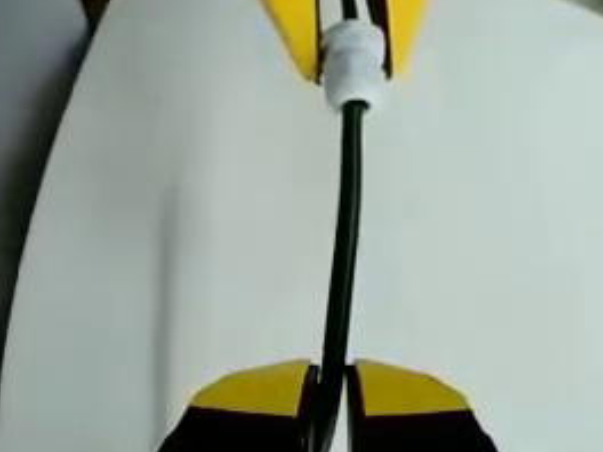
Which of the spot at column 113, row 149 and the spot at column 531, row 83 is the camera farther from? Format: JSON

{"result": "spot at column 531, row 83"}

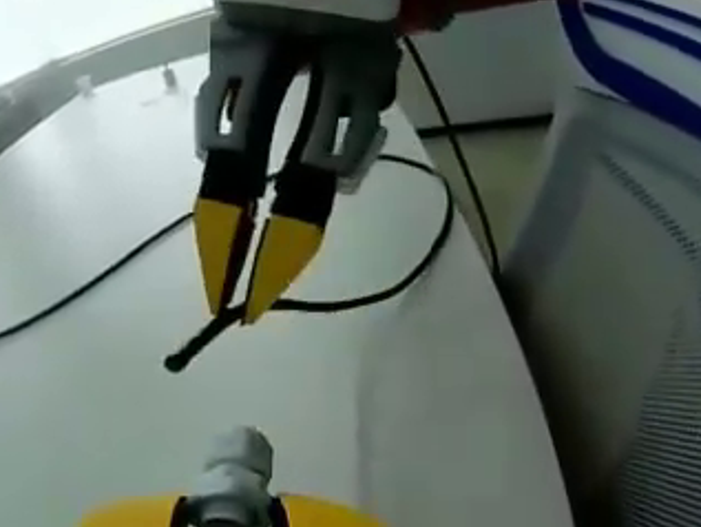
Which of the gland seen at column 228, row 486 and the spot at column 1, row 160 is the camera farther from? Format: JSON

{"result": "spot at column 1, row 160"}

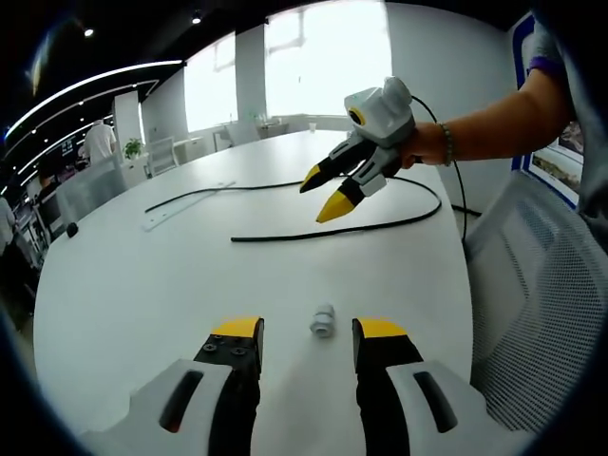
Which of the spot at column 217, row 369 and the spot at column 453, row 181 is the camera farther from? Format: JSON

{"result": "spot at column 453, row 181"}

